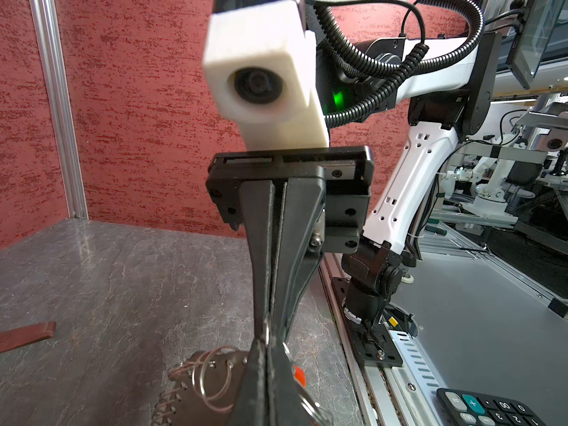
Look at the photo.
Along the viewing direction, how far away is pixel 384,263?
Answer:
15.2 in
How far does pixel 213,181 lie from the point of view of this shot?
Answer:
5.6 in
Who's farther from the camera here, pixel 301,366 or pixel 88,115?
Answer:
pixel 88,115
